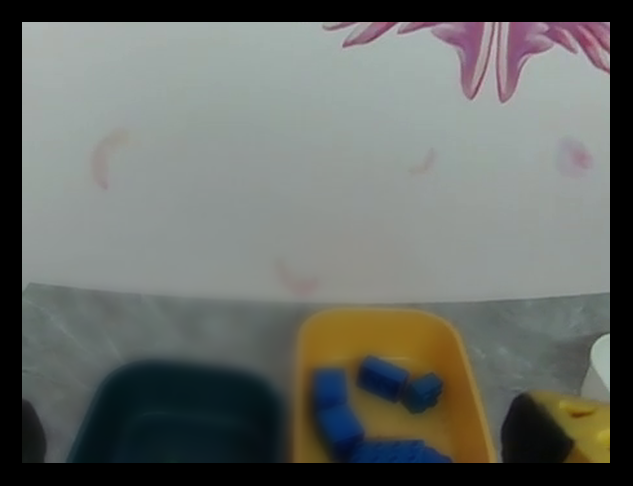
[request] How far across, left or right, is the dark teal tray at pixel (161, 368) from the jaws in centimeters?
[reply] Left by 10.4 centimetres
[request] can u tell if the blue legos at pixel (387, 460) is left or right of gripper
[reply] Right
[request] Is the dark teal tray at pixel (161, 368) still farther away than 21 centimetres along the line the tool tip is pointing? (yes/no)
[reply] Yes
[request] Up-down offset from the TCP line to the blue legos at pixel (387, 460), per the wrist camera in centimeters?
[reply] Down by 32.0 centimetres
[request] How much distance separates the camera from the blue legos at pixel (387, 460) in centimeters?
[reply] About 39.8 centimetres
